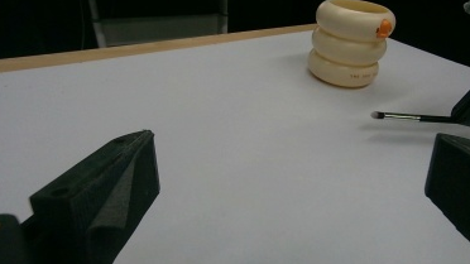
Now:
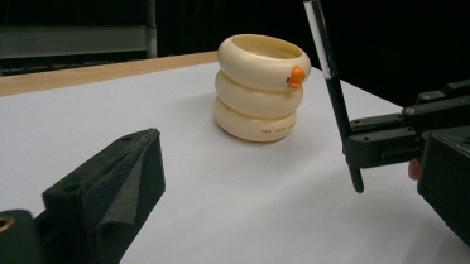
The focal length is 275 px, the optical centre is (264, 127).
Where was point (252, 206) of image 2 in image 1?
[347, 126]
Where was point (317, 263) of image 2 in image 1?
[403, 162]
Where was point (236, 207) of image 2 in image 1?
[335, 125]
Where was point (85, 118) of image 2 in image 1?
[212, 67]
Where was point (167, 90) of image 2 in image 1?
[265, 51]
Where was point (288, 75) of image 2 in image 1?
[378, 26]
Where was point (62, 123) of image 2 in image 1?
[199, 69]
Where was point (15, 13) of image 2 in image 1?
[119, 7]
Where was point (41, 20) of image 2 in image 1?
[136, 12]
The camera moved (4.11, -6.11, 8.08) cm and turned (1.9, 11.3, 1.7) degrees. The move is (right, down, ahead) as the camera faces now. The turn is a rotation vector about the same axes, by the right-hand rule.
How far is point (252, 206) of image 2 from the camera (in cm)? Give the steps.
In image 1: (347, 126)
Lens distortion: small
With the camera's turn undone = (347, 126) rotated by (-1.9, -11.3, -1.7) degrees = (291, 133)
Disparity in y = 133 − 206 = -73 px
Pixels from centre = 133 − 127 = 6 px
Depth = (focal length × move down − pixels from centre × move ahead) / disparity = (275 × (-6.11) − 6 × 8.08) / (-73) = (-1680.25 − 48.48) / (-73) = -1728.73 / (-73) = 23.7 cm
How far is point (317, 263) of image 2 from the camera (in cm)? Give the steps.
In image 1: (403, 162)
Lens distortion: small
With the camera's turn undone = (403, 162) rotated by (-1.9, -11.3, -1.7) degrees = (342, 165)
Disparity in y = 165 − 263 = -98 px
Pixels from centre = 165 − 127 = 38 px
Depth = (focal length × move down − pixels from centre × move ahead) / disparity = (275 × (-6.11) − 38 × 8.08) / (-98) = (-1680.25 − 307.04) / (-98) = -1987.29 / (-98) = 20.3 cm
